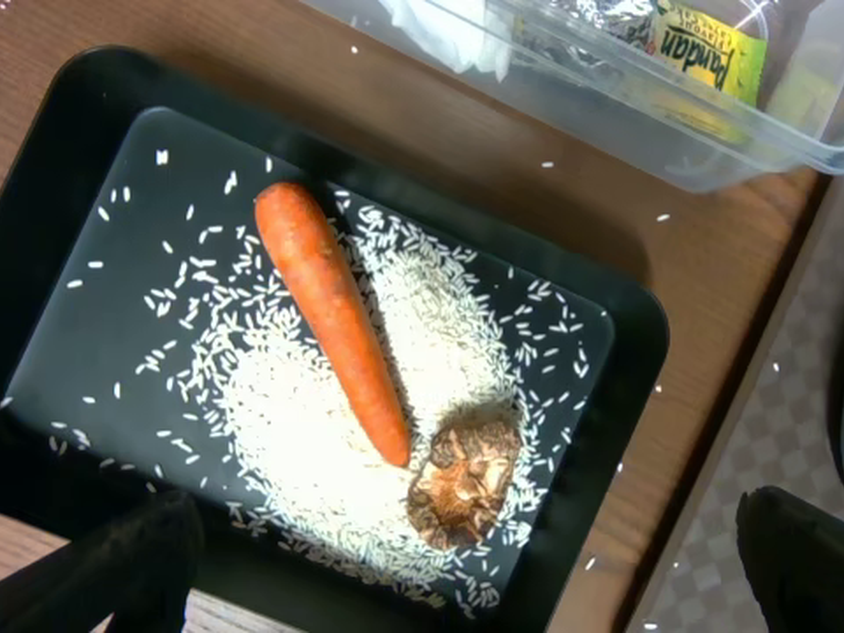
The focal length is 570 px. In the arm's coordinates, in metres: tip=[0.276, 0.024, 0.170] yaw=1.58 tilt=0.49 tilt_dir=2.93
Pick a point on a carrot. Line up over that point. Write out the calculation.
Carrot: pixel (294, 227)
Going straight down, the gripper lands at: (427, 395)
Offset right in the picture: about -0.057 m
Offset up in the picture: about 0.074 m
Picture right, in the arm's axes = (cos(yaw), sin(yaw)) = (cos(1.58), sin(1.58)) = (-0.009, 1.000)
Picture up, in the arm's axes = (-sin(yaw), cos(yaw)) = (-1.000, -0.009)
Move = offset right * picture right + offset up * picture up = -0.057 * (-0.009, 1.000) + 0.074 * (-1.000, -0.009) = (-0.073, -0.058) m
Target = tip + move = (0.276, 0.024) + (-0.073, -0.058) = (0.203, -0.034) m
Distance to move = sqrt((-0.073)^2 + (-0.058)^2) = 0.093 m
Already lined up (within 0.02 m)? 0.093 >= 0.02, so no
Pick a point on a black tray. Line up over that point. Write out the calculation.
Black tray: pixel (125, 108)
Going straight down, the gripper lands at: (427, 395)
Offset right in the picture: about -0.137 m
Offset up in the picture: about 0.129 m
Picture right, in the arm's axes = (cos(yaw), sin(yaw)) = (cos(1.58), sin(1.58)) = (-0.009, 1.000)
Picture up, in the arm's axes = (-sin(yaw), cos(yaw)) = (-1.000, -0.009)
Move = offset right * picture right + offset up * picture up = -0.137 * (-0.009, 1.000) + 0.129 * (-1.000, -0.009) = (-0.128, -0.138) m
Target = tip + move = (0.276, 0.024) + (-0.128, -0.138) = (0.148, -0.114) m
Distance to move = sqrt((-0.128)^2 + (-0.138)^2) = 0.188 m
Already lined up (within 0.02 m)? 0.188 >= 0.02, so no
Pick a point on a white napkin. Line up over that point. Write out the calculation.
White napkin: pixel (470, 44)
Going straight down, the gripper lands at: (427, 395)
Offset right in the picture: about 0.015 m
Offset up in the picture: about 0.147 m
Picture right, in the arm's axes = (cos(yaw), sin(yaw)) = (cos(1.58), sin(1.58)) = (-0.009, 1.000)
Picture up, in the arm's axes = (-sin(yaw), cos(yaw)) = (-1.000, -0.009)
Move = offset right * picture right + offset up * picture up = 0.015 * (-0.009, 1.000) + 0.147 * (-1.000, -0.009) = (-0.147, 0.014) m
Target = tip + move = (0.276, 0.024) + (-0.147, 0.014) = (0.129, 0.038) m
Distance to move = sqrt((-0.147)^2 + 0.014^2) = 0.148 m
Already lined up (within 0.02 m)? 0.148 >= 0.02, so no
